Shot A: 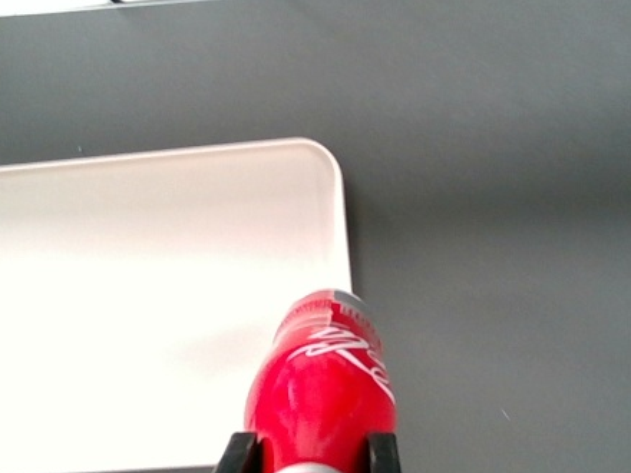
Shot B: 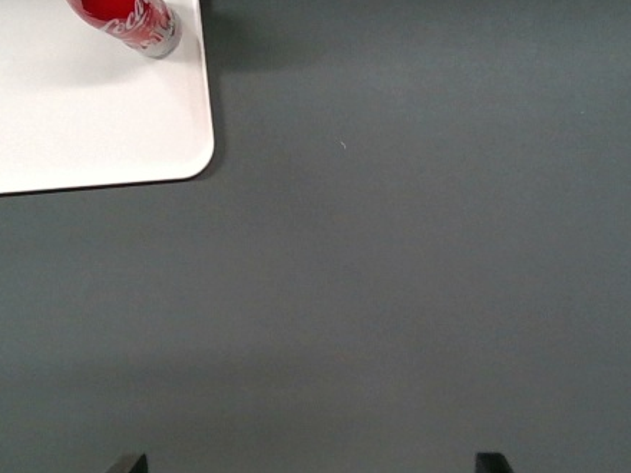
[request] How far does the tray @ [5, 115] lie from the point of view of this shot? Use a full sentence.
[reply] The tray @ [5, 115] is at a depth of 55.2 cm.
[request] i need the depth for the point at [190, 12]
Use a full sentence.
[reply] From where the picture was taken, the point at [190, 12] is about 53.5 cm away.
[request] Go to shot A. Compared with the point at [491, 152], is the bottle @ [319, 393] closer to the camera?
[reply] yes
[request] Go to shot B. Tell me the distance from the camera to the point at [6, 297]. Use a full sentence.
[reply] Measured from the camera, the point at [6, 297] is 57.1 cm away.
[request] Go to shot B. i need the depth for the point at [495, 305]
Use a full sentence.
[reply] The image puts the point at [495, 305] at a depth of 54.8 cm.
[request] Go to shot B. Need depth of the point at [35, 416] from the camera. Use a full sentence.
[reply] The depth of the point at [35, 416] is 58.1 cm.
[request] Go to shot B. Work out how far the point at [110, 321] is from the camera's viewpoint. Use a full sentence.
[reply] The camera depth at the point at [110, 321] is 56.8 cm.
